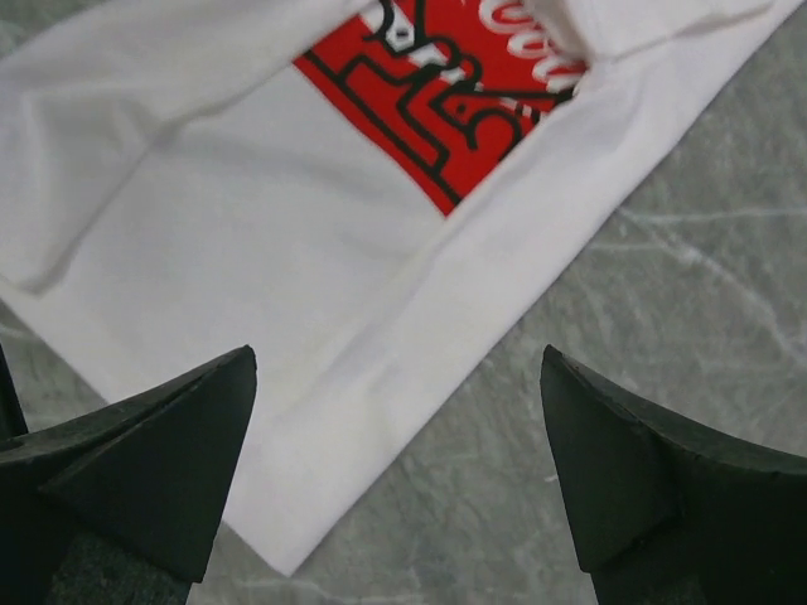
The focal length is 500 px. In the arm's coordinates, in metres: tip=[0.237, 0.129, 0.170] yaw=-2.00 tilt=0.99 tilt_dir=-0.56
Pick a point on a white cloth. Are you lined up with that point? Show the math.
White cloth: pixel (279, 232)
Going straight down, the gripper lands at: (357, 356)
Gap right in the image ≈ -0.048 m
Gap up in the image ≈ 0.075 m
Image right, in the arm's axes = (cos(yaw), sin(yaw)) = (cos(-2.00), sin(-2.00)) = (-0.416, -0.909)
Image up, in the arm's axes = (-sin(yaw), cos(yaw)) = (0.909, -0.416)
Move = gap right · image right + gap up · image up = -0.048 · (-0.416, -0.909) + 0.075 · (0.909, -0.416) = (0.088, 0.012) m
New position = tip + move = (0.237, 0.129) + (0.088, 0.012) = (0.325, 0.141) m
Length of the move = √(0.088² + 0.012²) = 0.089 m
Lined up (within 0.02 m)? 0.089 ≥ 0.02, so no
